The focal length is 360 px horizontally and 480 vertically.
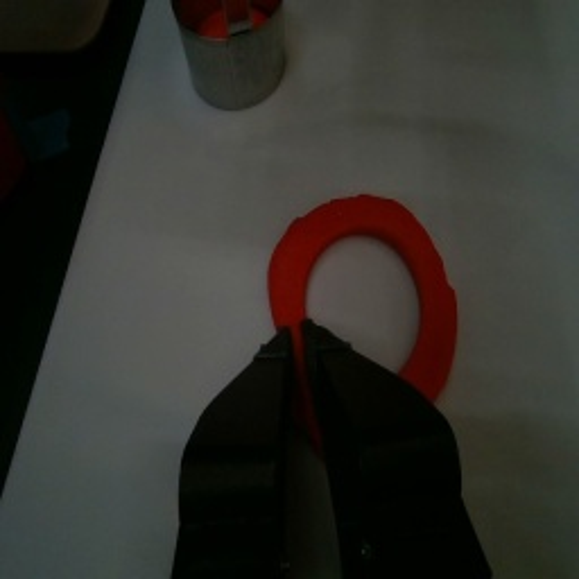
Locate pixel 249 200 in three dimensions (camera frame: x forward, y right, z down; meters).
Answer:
(0.168, -0.019, -0.032)

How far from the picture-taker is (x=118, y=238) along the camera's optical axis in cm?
16.4

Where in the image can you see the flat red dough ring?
(433, 317)

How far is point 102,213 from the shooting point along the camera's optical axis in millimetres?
168

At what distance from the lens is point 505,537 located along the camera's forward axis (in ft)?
0.409

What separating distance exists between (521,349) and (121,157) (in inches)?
7.71

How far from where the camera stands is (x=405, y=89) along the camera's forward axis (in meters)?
0.185

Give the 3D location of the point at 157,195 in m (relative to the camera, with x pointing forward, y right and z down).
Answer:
(0.170, -0.064, -0.034)

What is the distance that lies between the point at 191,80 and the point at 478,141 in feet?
0.491

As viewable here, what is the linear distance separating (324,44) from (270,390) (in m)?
0.160

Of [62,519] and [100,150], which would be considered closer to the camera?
[62,519]

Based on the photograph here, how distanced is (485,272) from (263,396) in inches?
4.49

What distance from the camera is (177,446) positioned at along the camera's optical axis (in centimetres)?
13.6

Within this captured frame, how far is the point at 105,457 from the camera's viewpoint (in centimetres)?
13.6

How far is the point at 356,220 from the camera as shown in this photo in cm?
15.8

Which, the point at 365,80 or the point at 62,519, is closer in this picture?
the point at 62,519

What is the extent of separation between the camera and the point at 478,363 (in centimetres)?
14.3
